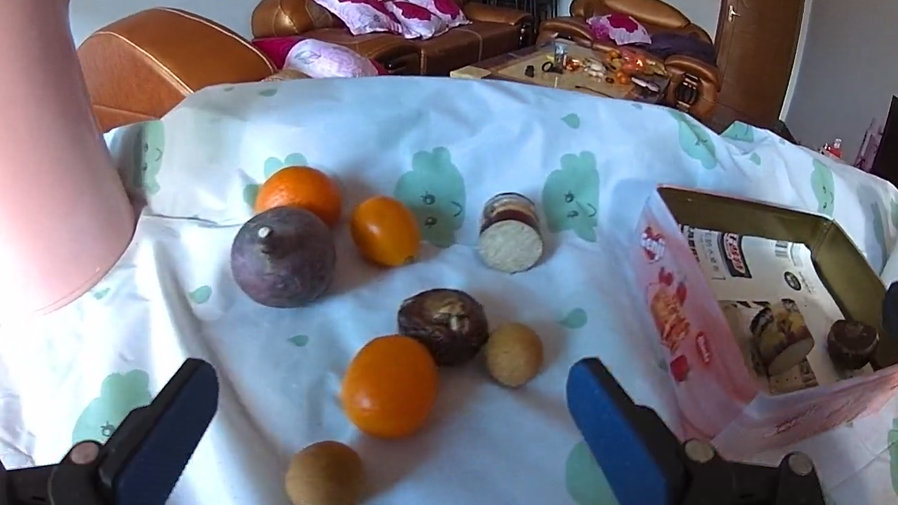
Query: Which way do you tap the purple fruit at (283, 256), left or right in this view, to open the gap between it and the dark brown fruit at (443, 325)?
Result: left
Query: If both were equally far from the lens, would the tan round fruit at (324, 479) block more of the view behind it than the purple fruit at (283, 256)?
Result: no
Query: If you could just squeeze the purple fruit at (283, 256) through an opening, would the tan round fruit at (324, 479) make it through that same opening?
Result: yes
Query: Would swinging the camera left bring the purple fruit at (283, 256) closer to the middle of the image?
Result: yes
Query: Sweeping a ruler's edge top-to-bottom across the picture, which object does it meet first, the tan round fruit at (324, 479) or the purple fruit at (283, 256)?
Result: the purple fruit
